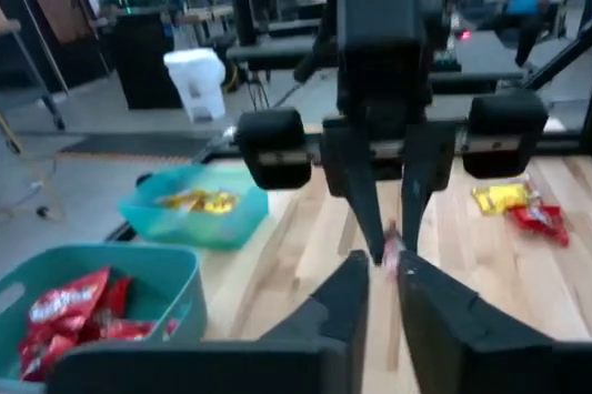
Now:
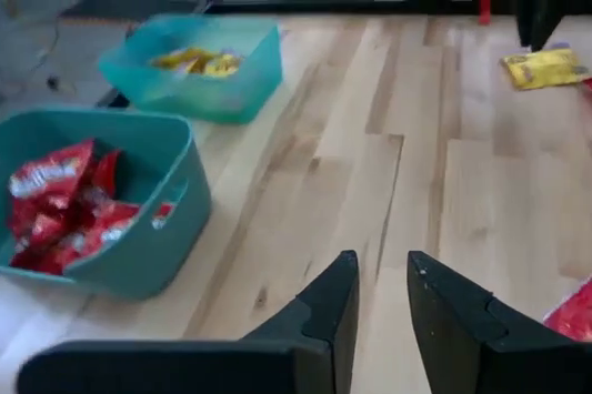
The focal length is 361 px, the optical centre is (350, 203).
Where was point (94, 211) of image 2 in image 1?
[101, 331]
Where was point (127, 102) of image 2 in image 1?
[133, 235]
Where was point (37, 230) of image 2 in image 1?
[51, 350]
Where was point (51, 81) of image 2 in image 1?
[41, 210]
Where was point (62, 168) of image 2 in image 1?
[81, 293]
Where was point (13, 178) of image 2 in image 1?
[36, 304]
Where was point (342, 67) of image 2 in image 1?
[318, 201]
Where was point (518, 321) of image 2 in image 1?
on the gripper
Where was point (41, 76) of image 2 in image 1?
[31, 205]
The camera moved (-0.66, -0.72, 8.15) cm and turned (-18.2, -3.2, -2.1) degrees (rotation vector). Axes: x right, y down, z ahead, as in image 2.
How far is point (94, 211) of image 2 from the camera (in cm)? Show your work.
Match in image 1: (101, 331)
Lens distortion: small
Without the rotation = (101, 331) rotated by (18.2, 3.2, 2.1) degrees = (140, 201)
Shift in x = 140 - 94 = 46 px
Pixels from centre = 140 - 350 = -210 px
Depth = (focal length · move right - pixels from centre · move ahead) / shift = (361 · (-0.66) - (-210) · 8.15) / 46 = (-238.26 - (-1711.5)) / 46 = 1473.24 / 46 = 32.0 cm
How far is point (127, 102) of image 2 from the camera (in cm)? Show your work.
Match in image 1: (133, 235)
Lens distortion: small
Without the rotation = (133, 235) rotated by (18.2, 3.2, 2.1) degrees = (156, 112)
Shift in x = 156 - 127 = 29 px
Pixels from centre = 156 - 350 = -194 px
Depth = (focal length · move right - pixels from centre · move ahead) / shift = (361 · (-0.66) - (-194) · 8.15) / 29 = (-238.26 - (-1581.1)) / 29 = 1342.84 / 29 = 46.3 cm
